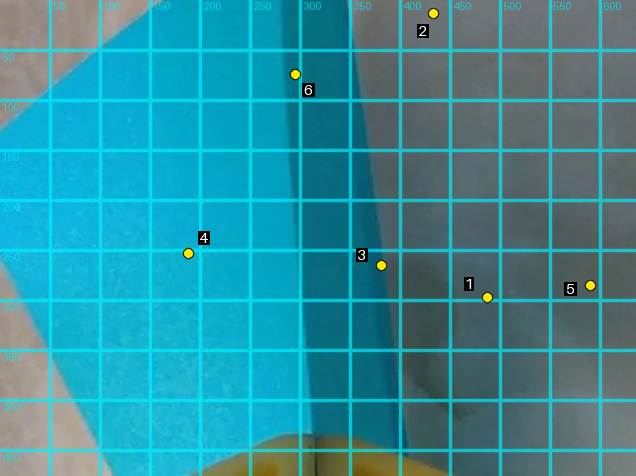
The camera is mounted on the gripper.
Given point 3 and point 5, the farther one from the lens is point 3.
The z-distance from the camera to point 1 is 13.9cm.
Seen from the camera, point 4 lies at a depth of 11.8cm.
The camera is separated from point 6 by 9.6cm.
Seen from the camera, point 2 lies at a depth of 14.5cm.
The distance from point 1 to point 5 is 2.2cm.
